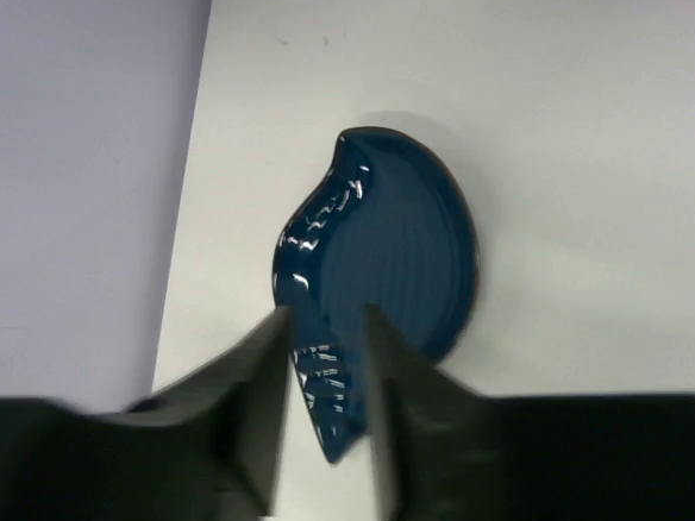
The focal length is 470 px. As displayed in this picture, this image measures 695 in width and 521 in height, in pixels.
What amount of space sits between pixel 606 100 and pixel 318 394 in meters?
0.236

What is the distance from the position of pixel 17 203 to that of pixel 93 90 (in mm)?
123

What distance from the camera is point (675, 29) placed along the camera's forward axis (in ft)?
0.684

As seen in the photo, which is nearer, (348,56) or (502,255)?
(502,255)

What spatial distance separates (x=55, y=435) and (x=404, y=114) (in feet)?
0.966

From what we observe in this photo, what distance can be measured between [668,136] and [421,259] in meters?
0.130

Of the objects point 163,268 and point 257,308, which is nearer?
point 257,308

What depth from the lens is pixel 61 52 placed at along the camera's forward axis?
404 mm

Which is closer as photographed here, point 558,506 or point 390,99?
point 558,506

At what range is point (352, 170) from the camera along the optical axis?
0.961ft

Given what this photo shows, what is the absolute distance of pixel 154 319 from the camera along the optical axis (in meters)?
0.512

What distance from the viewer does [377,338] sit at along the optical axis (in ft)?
0.368

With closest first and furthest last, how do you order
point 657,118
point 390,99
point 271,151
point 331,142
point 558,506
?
point 558,506 → point 657,118 → point 390,99 → point 331,142 → point 271,151

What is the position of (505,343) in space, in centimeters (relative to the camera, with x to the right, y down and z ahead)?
(8.4, 4.4, 25.2)

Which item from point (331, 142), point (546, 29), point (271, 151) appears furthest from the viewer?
point (271, 151)

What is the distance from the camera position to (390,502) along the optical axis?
6.2 centimetres

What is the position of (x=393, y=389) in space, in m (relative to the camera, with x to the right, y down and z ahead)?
(0.008, 0.023, 0.082)

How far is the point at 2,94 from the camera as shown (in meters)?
0.381

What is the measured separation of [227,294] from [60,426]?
392 mm

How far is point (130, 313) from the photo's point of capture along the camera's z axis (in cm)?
50.5

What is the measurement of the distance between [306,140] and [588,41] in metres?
0.199

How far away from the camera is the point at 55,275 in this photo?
0.442 m

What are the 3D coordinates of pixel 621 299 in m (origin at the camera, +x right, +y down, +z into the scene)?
(0.125, 0.018, 0.213)
